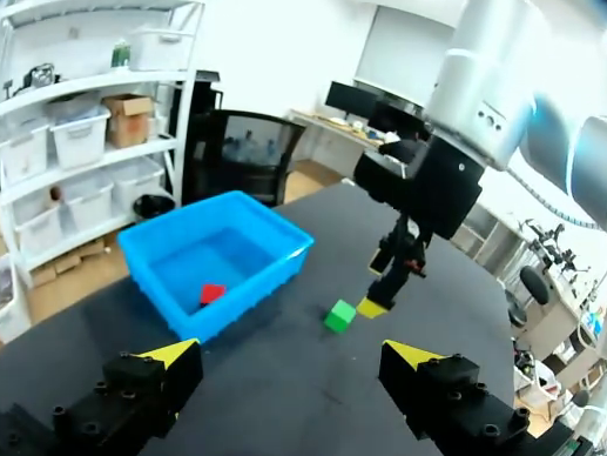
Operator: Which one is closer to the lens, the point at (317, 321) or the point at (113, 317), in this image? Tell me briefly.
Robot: I'd say the point at (113, 317).
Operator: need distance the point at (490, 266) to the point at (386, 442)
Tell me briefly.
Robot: Estimated: 307.9 centimeters.
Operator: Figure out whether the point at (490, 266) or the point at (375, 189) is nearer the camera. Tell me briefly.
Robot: Should be the point at (375, 189).
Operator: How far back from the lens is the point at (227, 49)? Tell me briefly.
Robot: 164.5 centimeters or so.
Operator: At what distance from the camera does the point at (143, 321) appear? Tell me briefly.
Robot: 24.1 centimeters, roughly.
